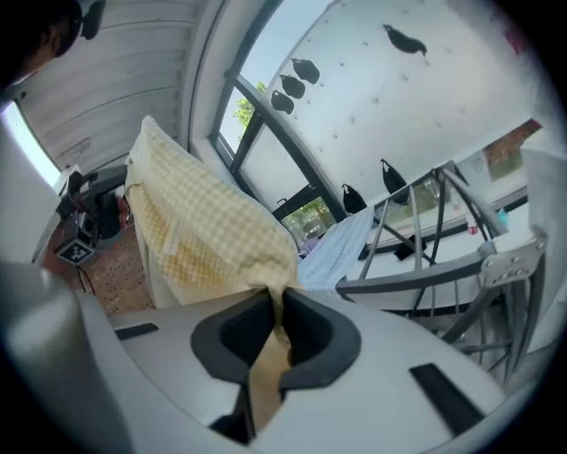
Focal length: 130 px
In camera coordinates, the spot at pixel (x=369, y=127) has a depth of 61.2 cm.
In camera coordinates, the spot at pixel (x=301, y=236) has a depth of 152.3 cm.
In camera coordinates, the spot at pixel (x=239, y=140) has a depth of 140.0 cm.
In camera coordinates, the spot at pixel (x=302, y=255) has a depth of 69.4 cm.
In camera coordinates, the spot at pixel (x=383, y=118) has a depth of 53.5 cm.
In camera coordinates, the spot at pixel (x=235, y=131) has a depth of 137.2 cm.
